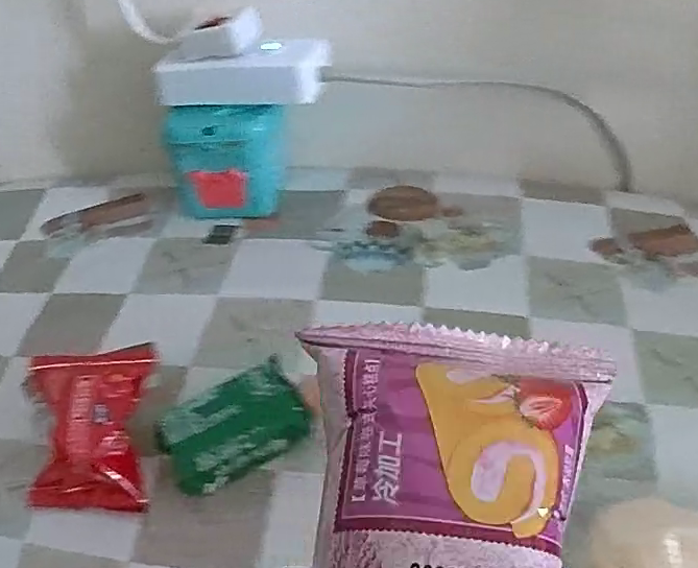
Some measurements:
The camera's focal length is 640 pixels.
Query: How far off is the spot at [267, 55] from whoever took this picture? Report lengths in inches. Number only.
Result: 16.1
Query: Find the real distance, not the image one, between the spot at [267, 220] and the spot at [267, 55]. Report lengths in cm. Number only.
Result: 12.6
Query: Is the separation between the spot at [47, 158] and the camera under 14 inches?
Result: Nope
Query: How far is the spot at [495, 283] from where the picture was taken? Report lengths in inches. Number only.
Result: 16.3
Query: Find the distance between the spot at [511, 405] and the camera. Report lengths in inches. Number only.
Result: 4.2
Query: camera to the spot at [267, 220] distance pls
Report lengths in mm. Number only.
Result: 477
